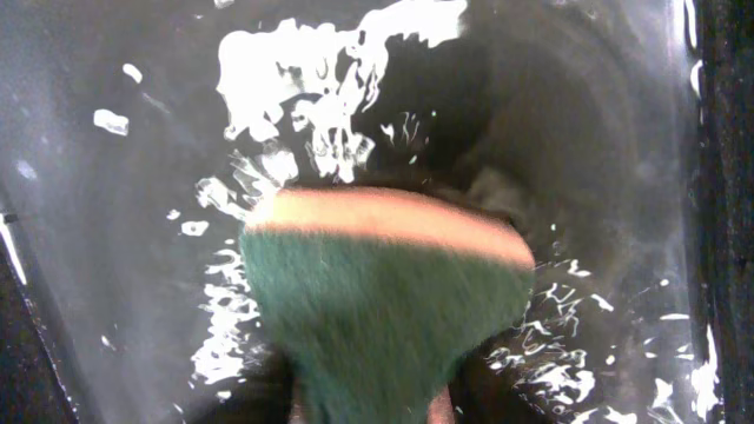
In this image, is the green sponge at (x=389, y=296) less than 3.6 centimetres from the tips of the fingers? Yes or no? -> yes
